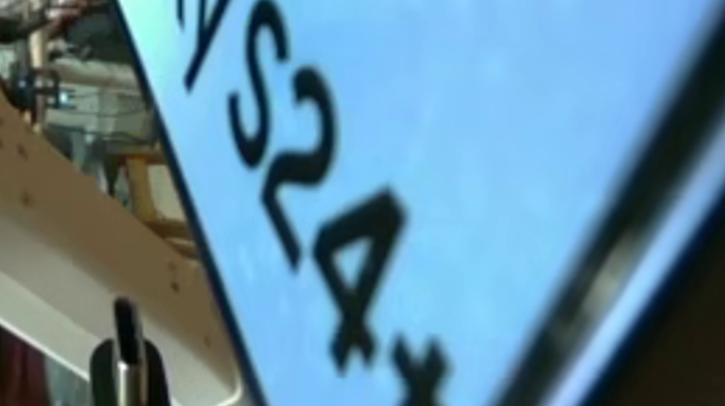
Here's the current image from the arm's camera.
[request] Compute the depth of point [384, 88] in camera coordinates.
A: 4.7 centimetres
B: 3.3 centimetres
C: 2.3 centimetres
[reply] B
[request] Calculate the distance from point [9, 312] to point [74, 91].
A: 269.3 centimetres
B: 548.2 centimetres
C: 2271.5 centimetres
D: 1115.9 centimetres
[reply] A
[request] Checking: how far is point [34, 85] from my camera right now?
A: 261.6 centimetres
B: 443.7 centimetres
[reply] A
